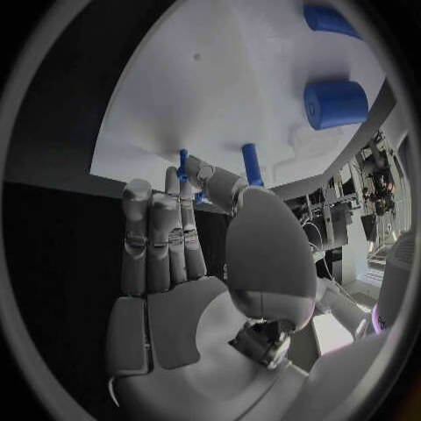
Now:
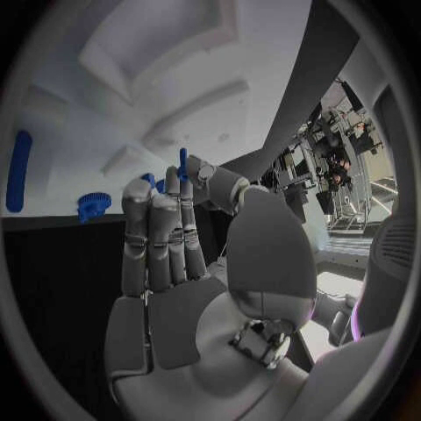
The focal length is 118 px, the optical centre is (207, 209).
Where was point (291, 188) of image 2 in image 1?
[337, 206]
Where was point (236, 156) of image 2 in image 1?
[305, 178]
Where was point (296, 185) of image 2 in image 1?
[342, 204]
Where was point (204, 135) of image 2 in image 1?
[299, 168]
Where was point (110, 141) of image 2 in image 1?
[262, 162]
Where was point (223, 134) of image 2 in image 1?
[307, 168]
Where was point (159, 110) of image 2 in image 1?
[290, 156]
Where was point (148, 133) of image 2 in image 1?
[279, 163]
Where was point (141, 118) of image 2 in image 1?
[282, 157]
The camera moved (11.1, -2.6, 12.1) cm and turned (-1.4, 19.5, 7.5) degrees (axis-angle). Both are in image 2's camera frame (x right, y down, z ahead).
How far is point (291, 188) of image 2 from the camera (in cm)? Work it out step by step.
In image 1: (337, 206)
Lens distortion: too large to triangulate
Depth by eye: about 114.9 cm
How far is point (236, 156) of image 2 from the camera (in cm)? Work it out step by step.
In image 1: (305, 178)
Lens distortion: too large to triangulate
Depth by eye: about 23.0 cm
